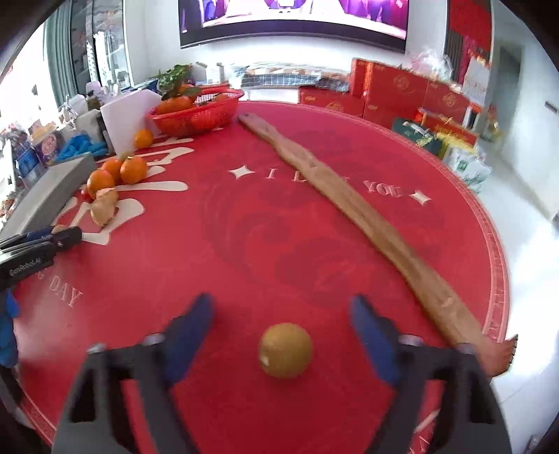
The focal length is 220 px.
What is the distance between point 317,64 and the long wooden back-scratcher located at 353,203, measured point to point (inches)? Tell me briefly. ~72.1 in
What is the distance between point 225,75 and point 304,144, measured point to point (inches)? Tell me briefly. ~68.9 in
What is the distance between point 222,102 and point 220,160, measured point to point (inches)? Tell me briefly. ~4.2 in
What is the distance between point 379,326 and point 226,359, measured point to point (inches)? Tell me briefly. ~3.2 in
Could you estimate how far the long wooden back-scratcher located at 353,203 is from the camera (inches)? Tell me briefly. 6.8 in.
